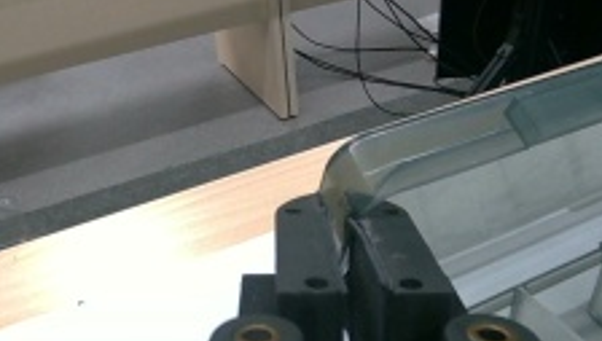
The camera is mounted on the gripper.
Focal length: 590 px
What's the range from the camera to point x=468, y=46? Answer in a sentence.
From where the picture was taken, point x=468, y=46 is about 1.56m away.
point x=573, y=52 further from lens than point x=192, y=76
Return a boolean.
False
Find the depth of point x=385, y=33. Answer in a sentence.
The range from the camera to point x=385, y=33 is 2.35m.
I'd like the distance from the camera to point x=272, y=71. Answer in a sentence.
Looking through the camera, point x=272, y=71 is about 1.82m away.
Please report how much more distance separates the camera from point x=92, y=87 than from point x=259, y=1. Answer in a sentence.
Depth-wise, point x=92, y=87 exceeds point x=259, y=1 by 0.53m.
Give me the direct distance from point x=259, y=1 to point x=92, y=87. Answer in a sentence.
The 3D distance between point x=259, y=1 and point x=92, y=87 comes to 0.87m.
